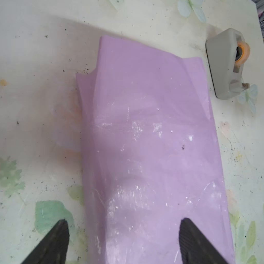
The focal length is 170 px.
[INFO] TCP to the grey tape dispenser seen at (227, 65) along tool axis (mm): 283
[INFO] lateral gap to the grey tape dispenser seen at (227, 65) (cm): 19.8 to the right
